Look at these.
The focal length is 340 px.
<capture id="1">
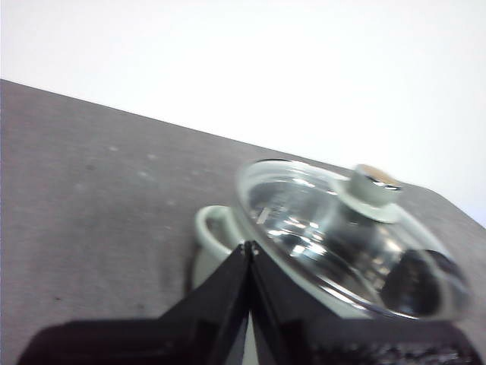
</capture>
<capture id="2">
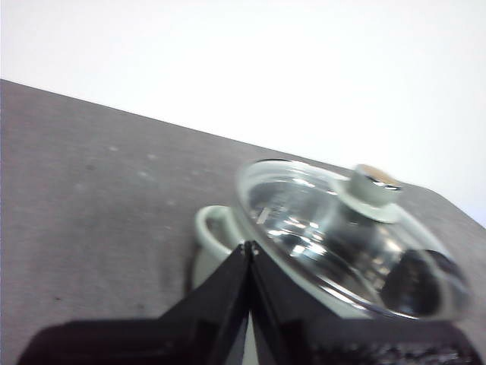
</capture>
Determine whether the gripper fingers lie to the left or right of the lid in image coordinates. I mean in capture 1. left
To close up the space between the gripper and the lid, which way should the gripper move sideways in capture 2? right
